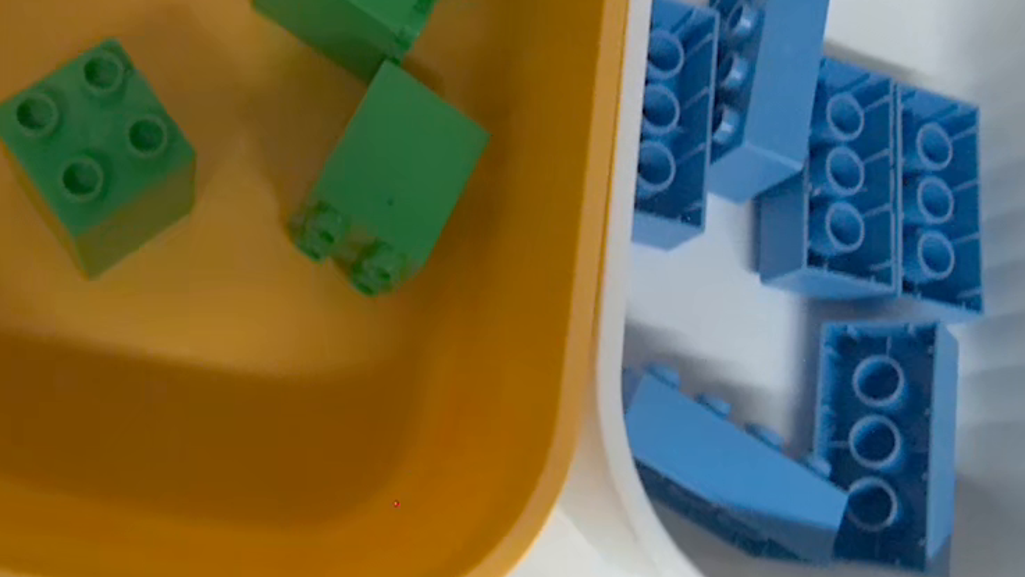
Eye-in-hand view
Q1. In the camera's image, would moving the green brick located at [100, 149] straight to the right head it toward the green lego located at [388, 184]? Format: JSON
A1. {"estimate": "yes"}

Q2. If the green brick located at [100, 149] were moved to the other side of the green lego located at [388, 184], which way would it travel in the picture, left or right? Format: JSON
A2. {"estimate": "right"}

